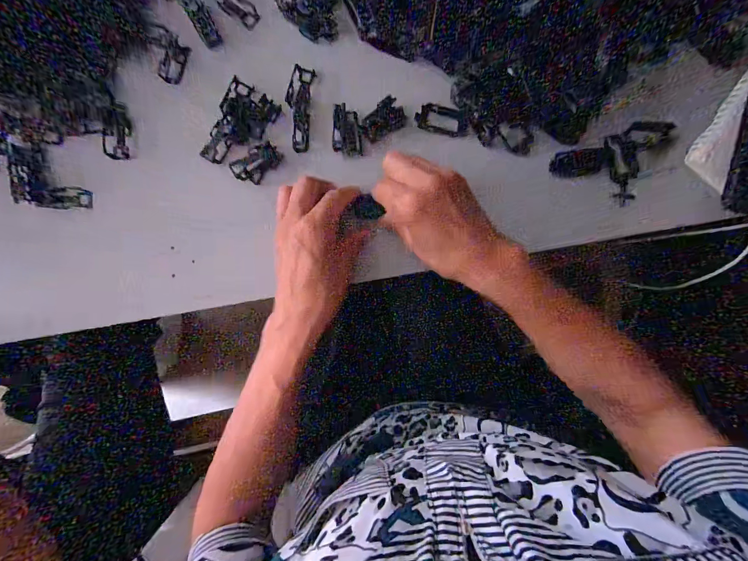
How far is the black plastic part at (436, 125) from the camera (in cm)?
33.1
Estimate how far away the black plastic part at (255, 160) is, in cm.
32.6
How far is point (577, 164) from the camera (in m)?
0.33
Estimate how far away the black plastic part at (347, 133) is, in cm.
32.1
